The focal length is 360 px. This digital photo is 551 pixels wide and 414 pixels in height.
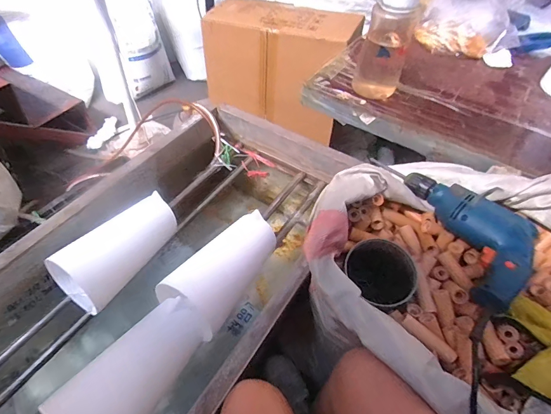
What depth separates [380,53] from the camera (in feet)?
2.590

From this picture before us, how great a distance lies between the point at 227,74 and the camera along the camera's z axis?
1.175 meters

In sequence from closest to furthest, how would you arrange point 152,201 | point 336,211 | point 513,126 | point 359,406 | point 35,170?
point 359,406 < point 336,211 < point 152,201 < point 513,126 < point 35,170

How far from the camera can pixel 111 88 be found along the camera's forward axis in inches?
69.64

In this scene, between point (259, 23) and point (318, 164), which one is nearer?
point (318, 164)

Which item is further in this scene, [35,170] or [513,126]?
[35,170]

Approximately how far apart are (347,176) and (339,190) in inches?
1.96

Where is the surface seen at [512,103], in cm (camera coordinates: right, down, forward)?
(52.5, -23.3, 85.7)

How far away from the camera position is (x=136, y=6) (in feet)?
5.416

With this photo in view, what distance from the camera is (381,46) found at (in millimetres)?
781

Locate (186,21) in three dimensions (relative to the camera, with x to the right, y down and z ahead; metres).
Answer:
(-0.508, -1.052, 1.976)

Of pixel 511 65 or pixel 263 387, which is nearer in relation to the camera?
pixel 263 387

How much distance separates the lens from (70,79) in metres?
1.663

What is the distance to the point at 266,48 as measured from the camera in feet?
3.500

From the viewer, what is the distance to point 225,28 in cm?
106.6

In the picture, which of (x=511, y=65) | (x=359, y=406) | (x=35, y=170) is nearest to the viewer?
(x=359, y=406)

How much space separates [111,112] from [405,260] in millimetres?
1712

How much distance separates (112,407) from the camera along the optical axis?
497 millimetres

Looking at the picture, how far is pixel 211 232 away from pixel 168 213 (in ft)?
1.144

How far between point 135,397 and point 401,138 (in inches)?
27.22

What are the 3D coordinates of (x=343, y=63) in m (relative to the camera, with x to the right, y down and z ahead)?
(0.160, -0.347, 0.885)

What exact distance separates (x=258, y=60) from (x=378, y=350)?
0.910 meters

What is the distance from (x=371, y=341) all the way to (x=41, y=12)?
1.905m
